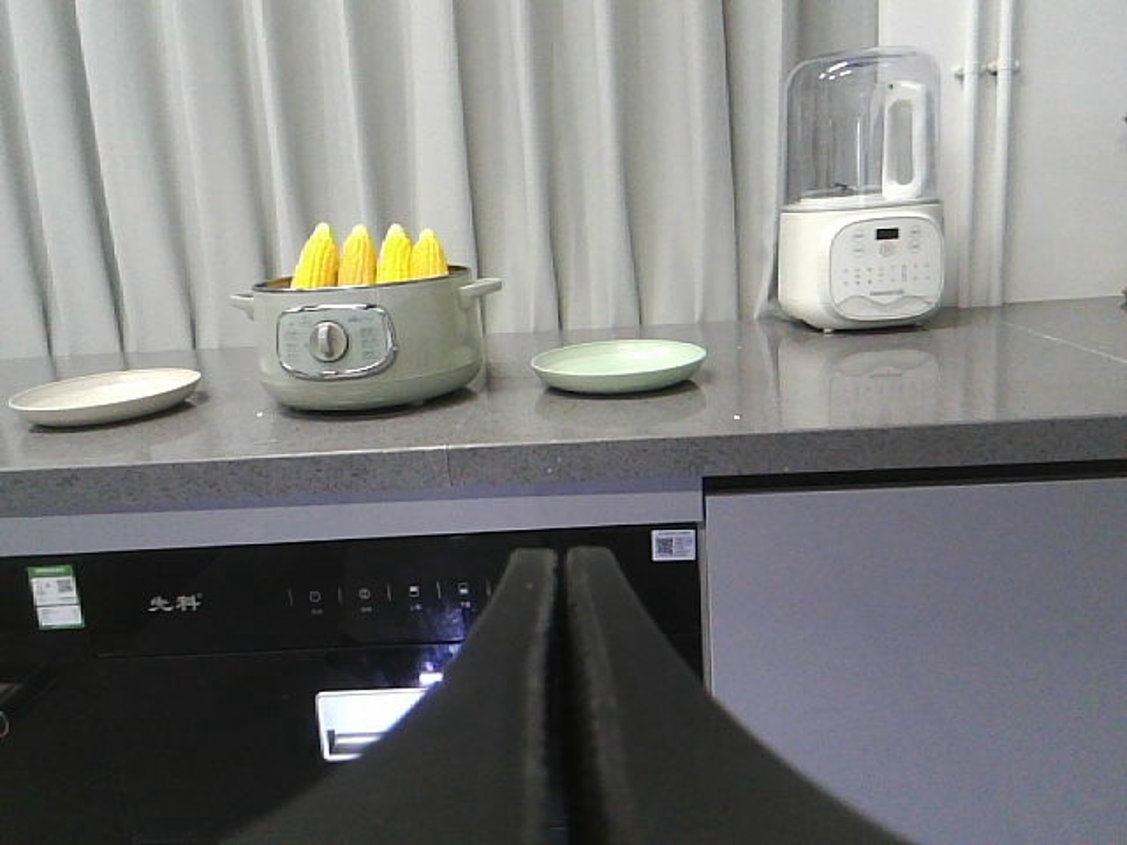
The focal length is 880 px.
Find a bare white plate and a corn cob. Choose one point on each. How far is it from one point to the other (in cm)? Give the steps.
Bare white plate: at (589, 377), depth: about 90.0 cm
Corn cob: at (358, 259), depth: about 102.4 cm
Difference across the image: about 30.0 cm
Depth difference = 102.4 - 90.0 = 12.4 cm
Straight-line distance = sqrt(difference across the image^2 + depth difference^2) = sqrt(30.0^2 + 12.4^2) = 32.5 cm
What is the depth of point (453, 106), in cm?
130.2
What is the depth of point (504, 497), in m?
0.793
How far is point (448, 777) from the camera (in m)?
0.067
